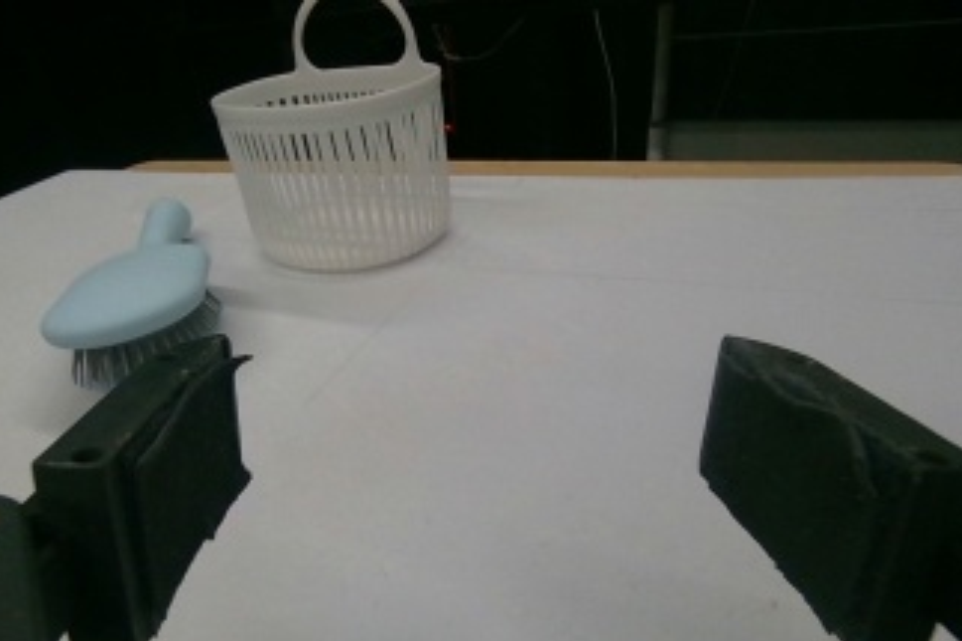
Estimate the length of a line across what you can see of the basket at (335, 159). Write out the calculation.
Actual size ≈ 12.0 cm
Opposite edges: (225, 145), (441, 125)
Size in the image = √((441 − 225)² + (145 − 125)²) = 217 px
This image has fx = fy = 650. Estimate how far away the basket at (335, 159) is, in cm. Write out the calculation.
Depth = focal length × actual size / size in the image = 650 × 12.0 / 217 = 35.9 cm
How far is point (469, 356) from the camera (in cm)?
28.0
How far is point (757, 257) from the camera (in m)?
0.318
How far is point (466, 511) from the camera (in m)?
0.205
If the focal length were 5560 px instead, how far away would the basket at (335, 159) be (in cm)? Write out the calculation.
Depth = focal length × actual size / size in the image = 5560 × 12.0 / 217 = 307.5 cm
